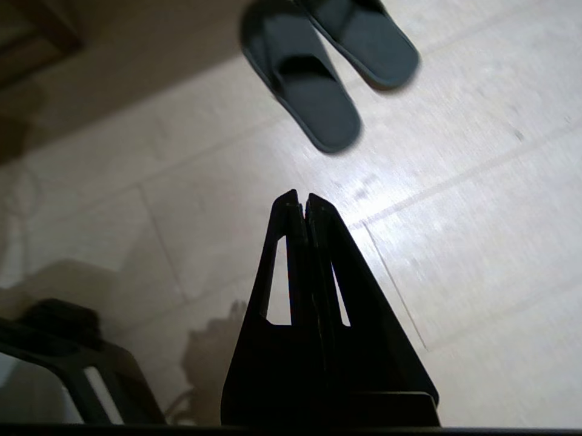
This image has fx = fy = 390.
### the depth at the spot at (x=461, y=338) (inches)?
About 21.8 in from the camera.

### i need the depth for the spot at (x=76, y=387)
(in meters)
Close to 0.322 m.

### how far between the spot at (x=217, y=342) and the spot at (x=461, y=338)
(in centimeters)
Estimated: 34.3 cm.

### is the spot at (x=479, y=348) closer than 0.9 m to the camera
Yep.

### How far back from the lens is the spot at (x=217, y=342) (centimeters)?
Approximately 56.0 cm.

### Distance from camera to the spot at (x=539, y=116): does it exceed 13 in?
Yep.

